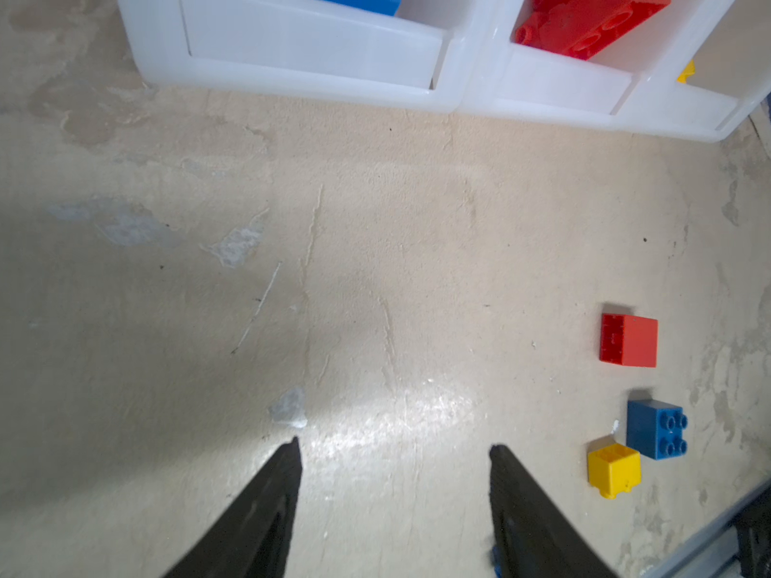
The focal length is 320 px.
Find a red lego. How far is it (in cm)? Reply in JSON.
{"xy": [629, 334], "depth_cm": 21.6}
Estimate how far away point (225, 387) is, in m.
0.133
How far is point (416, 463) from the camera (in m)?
0.167
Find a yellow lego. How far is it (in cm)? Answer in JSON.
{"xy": [616, 474], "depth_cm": 20.5}
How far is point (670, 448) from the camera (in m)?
0.219
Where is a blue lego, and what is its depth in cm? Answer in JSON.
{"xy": [658, 420], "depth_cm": 22.0}
